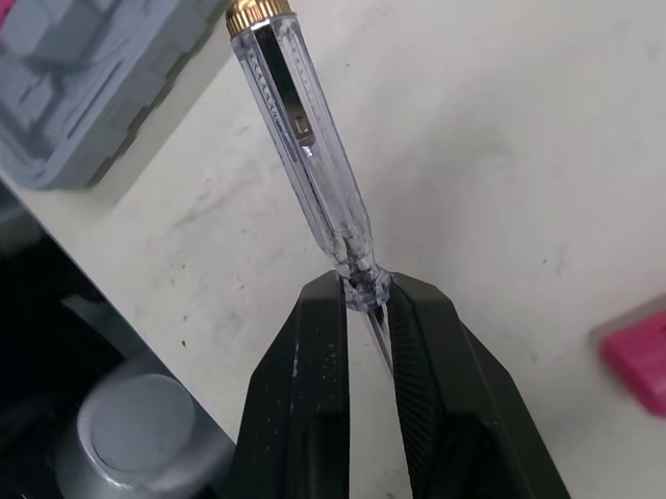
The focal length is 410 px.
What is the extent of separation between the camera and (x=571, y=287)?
116 millimetres

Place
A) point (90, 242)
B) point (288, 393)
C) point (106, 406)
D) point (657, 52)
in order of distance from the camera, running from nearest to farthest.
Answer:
point (288, 393)
point (657, 52)
point (90, 242)
point (106, 406)

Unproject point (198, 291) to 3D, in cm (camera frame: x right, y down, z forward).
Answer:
(-5.1, 1.5, 15.4)

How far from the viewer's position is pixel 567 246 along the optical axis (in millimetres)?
117

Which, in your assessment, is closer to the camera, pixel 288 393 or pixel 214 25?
pixel 288 393

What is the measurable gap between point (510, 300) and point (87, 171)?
0.515ft

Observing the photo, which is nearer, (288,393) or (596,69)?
(288,393)

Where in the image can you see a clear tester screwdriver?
[302,146]

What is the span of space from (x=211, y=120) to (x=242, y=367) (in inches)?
3.61

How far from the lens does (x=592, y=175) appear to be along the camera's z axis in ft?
0.376

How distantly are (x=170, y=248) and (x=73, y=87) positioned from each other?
0.241ft

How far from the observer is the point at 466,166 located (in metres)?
0.125

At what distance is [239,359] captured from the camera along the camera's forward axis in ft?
0.489

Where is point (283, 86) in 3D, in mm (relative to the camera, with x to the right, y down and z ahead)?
(-9, -30, 74)

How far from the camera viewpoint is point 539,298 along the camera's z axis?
11.9cm

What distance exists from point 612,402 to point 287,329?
100 mm

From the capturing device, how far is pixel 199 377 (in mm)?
154

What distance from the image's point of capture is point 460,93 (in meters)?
0.125
